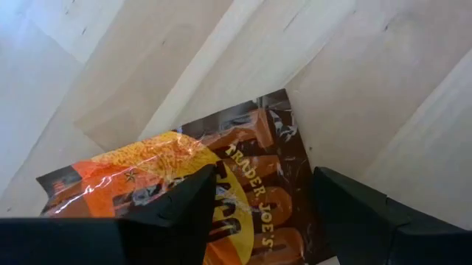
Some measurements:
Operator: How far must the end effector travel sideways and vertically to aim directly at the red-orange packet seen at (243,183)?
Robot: 0.3 inches left, then 0.0 inches down
